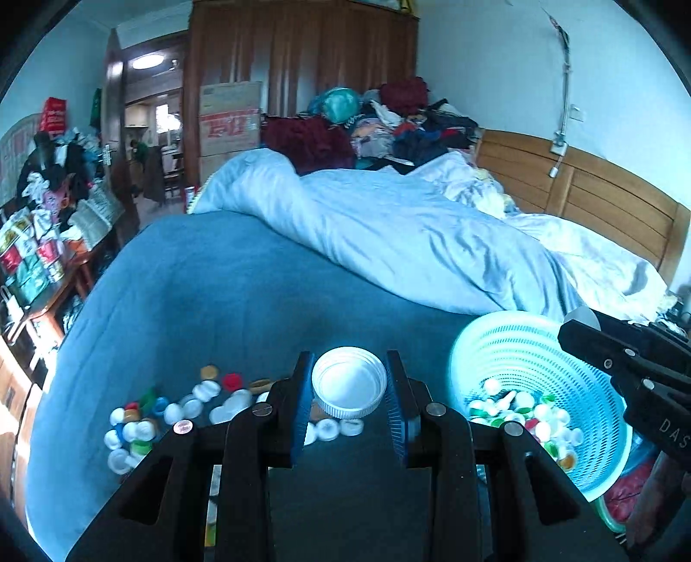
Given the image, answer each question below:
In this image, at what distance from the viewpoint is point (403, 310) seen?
1.960 feet

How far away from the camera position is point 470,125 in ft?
4.463

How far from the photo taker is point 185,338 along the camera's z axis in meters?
0.453

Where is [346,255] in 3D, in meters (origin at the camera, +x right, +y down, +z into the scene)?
(0.002, -0.099, 0.692)

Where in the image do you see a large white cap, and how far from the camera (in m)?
(349,383), 0.106 m

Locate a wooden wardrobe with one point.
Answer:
(302, 56)

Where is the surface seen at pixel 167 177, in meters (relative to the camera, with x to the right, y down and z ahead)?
(-2.666, -1.728, 3.040)

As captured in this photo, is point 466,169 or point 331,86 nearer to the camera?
point 466,169

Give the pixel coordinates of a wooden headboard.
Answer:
(583, 199)

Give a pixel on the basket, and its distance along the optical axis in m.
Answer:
[536,372], 0.409 m

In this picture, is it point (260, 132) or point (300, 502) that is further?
point (260, 132)

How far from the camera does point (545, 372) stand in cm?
39.8

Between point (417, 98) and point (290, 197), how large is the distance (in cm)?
149.5

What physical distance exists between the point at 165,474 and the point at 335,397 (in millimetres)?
72

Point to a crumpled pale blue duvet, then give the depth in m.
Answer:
(410, 234), 0.748 m

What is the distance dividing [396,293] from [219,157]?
141.6 cm

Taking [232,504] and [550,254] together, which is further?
[550,254]

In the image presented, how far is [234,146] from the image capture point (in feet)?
4.467

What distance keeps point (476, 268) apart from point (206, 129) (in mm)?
1651

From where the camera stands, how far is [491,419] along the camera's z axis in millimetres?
318

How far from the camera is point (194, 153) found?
1345mm

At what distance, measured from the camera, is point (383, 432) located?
0.333 meters

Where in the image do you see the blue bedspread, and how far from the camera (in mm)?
(225, 285), 617 mm
